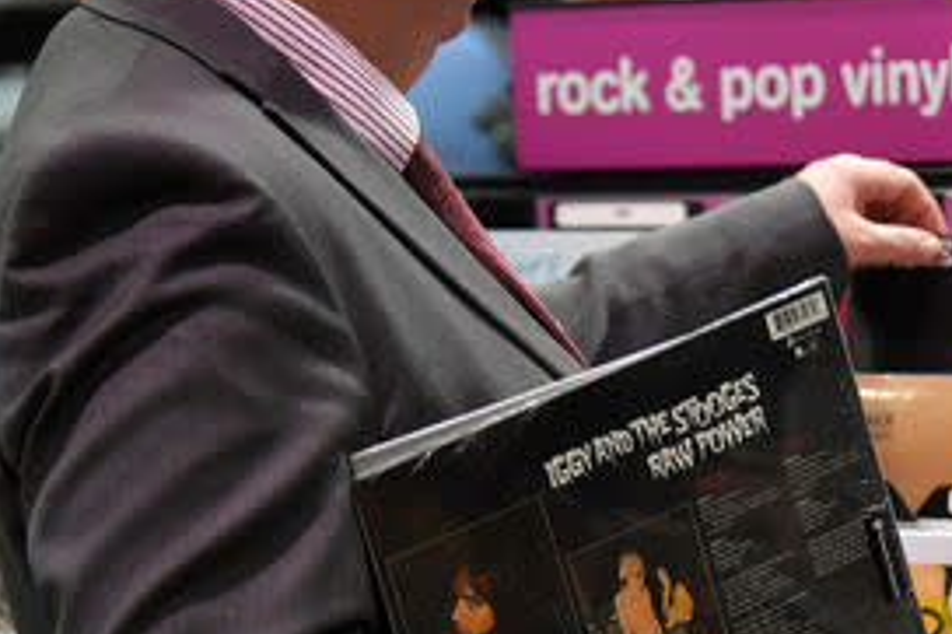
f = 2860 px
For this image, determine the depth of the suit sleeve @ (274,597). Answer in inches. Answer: Its depth is about 59.5in.
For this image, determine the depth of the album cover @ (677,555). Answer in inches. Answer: Its depth is about 66.9in.
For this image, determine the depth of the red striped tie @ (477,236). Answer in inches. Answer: Its depth is about 70.0in.
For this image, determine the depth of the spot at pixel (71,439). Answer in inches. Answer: Its depth is about 59.7in.
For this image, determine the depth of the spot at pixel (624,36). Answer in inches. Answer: Its depth is about 96.1in.
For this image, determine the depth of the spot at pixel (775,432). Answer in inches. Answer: Its depth is about 67.8in.
